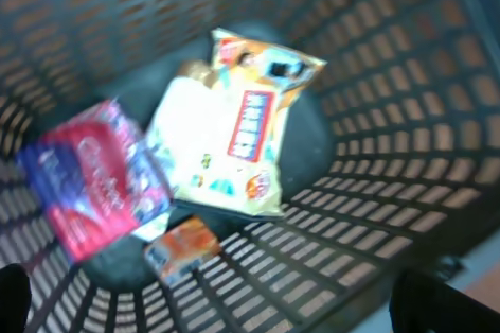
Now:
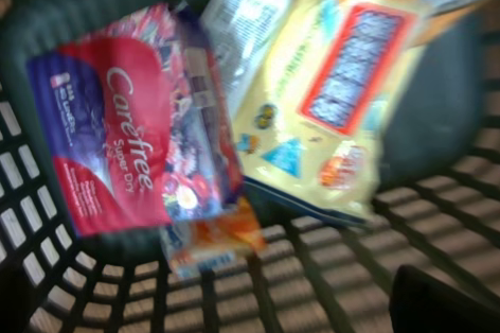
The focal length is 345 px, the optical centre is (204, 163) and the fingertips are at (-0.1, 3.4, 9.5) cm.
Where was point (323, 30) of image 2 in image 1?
[231, 106]
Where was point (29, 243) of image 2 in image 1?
[57, 290]
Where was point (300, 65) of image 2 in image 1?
[221, 127]
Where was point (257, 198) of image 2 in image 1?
[211, 220]
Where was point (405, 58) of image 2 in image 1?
[279, 115]
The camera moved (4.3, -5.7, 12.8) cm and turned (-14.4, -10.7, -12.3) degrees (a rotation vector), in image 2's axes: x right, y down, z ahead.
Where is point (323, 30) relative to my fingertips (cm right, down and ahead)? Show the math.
In image 1: (231, 106)
Lens distortion: small
Corrected for the turn = (231, 106) rotated by (14.4, 10.7, 12.3) degrees = (325, 23)
Disparity in y = 23 - 30 = -7 px, too small to triangulate
Estimated depth ~ 25.2 cm
Right of the camera = (x - centre x) * depth / focal length = (323 - 204) * 25.2 / 345 = 8.7 cm
Down from the camera = (y - centre y) * depth / focal length = (30 - 163) * 25.2 / 345 = -9.7 cm
From the fingertips = (right, down, depth) - fingertips = (8.7, -9.7, 25.2) - (-0.1, 3.4, 9.5) = (8.8, -13.1, 15.7) cm
Between the fingers? no
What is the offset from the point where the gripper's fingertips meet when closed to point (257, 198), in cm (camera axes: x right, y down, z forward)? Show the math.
In image 1: (211, 220)
Lens distortion: small
Corrected for the turn = (211, 220) rotated by (14.4, 10.7, 12.3) degrees = (273, 141)
Disparity in y = 141 - 198 = -57 px
Pixels from centre = 141 - 163 = -22 px
Depth = (focal length * move down - pixels from centre * move ahead) / disparity = (345 * (-5.7) - (-22) * 12.8) / (-57) = (-1966.5 - (-281.6)) / (-57) = -1684.9 / (-57) = 29.6 cm
Right of the camera = (x - centre x) * depth / focal length = (257 - 204) * 29.6 / 345 = 4.5 cm
Down from the camera = (y - centre y) * depth / focal length = (198 - 163) * 29.6 / 345 = 3.0 cm
From the fingertips = (right, down, depth) - fingertips = (4.5, 3.0, 29.6) - (-0.1, 3.4, 9.5) = (4.6, -0.4, 20.1) cm
Between the fingers? no
